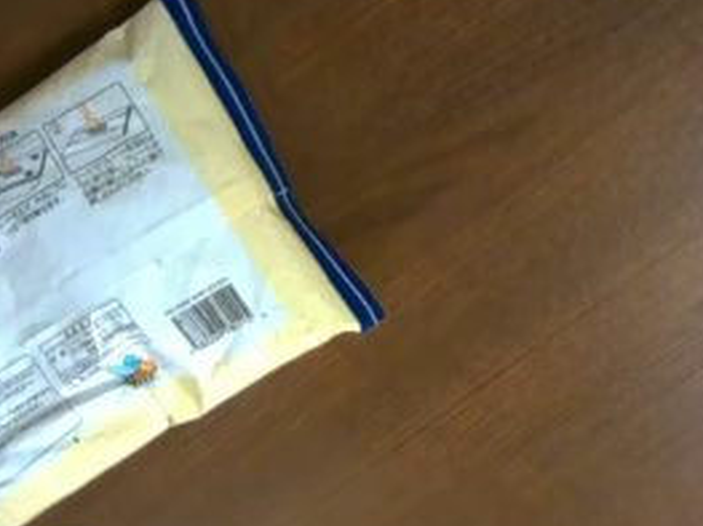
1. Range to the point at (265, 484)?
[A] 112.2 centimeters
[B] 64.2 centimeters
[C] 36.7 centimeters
C
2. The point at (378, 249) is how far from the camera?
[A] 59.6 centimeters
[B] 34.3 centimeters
B
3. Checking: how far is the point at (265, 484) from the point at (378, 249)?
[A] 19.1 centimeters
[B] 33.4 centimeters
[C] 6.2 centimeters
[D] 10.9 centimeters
D
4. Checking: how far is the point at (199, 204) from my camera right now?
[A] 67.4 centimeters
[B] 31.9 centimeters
B
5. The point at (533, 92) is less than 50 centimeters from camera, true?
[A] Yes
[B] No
A
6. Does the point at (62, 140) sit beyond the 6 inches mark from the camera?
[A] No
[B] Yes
B
